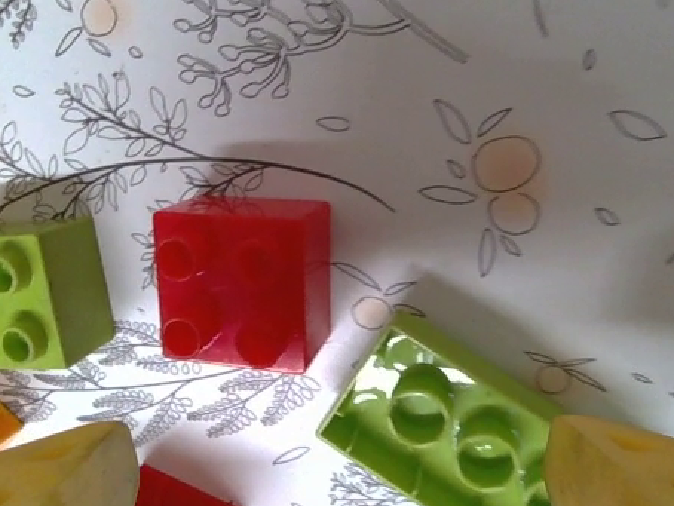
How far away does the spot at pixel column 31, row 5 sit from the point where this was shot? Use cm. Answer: ~12.9 cm
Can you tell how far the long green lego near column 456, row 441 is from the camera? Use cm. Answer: ~12.5 cm
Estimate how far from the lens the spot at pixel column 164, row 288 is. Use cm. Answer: ~11.6 cm
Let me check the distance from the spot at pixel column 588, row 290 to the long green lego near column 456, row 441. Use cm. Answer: ~4.2 cm
